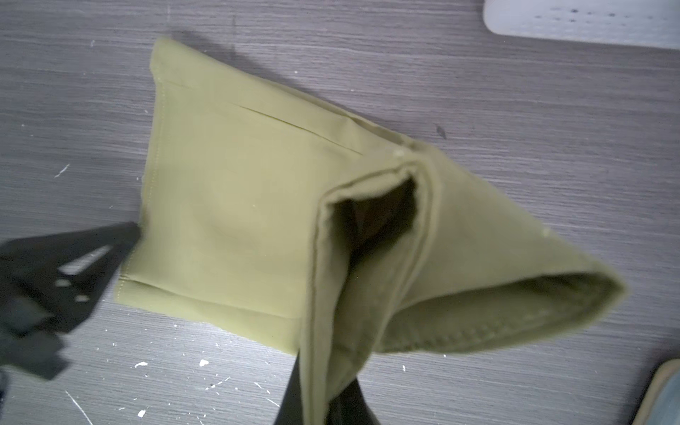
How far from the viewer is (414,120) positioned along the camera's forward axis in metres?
0.214

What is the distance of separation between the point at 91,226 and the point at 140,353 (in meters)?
0.141

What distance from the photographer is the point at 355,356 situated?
0.081m

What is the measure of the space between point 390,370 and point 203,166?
270 mm

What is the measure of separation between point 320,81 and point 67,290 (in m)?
0.253

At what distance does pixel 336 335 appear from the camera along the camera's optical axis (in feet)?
0.285

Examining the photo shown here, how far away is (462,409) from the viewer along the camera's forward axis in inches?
9.71

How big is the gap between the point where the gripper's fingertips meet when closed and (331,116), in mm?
179

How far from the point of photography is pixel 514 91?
0.204 meters

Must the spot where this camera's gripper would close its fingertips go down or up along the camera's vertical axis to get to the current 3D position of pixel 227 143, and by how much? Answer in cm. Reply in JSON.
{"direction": "up", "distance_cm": 11.3}

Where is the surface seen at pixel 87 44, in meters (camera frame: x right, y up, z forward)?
(-0.228, 0.153, 0.227)

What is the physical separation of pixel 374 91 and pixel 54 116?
1.044 feet

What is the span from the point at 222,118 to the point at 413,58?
177 millimetres

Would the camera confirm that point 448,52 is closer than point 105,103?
Yes

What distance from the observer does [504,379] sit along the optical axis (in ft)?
0.784

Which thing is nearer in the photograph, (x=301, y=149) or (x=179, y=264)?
(x=301, y=149)

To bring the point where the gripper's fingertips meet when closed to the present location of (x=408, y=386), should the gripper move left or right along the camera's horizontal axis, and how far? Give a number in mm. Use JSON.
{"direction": "right", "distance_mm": 88}

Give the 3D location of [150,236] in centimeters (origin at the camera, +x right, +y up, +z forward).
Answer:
(-17.6, -2.0, 23.9)

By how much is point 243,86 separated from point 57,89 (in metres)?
0.194

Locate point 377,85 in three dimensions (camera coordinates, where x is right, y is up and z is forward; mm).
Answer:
(46, 108, 212)

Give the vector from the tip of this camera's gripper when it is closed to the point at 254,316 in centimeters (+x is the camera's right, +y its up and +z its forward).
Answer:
(-7.4, -4.9, 15.4)

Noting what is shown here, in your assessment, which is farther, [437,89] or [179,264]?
[179,264]

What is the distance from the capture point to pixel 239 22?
0.214 meters

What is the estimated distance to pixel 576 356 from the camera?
23.0 centimetres

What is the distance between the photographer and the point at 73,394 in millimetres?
284
